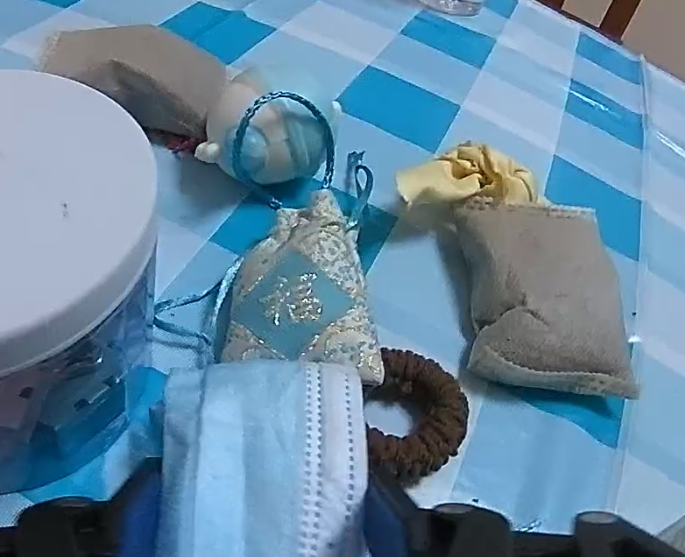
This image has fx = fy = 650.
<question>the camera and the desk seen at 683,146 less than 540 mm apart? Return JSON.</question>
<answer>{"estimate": true}</answer>
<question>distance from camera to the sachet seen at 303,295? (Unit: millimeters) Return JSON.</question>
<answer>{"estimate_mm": 199}</answer>
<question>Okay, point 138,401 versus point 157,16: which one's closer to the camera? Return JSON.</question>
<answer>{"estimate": "point 138,401"}</answer>
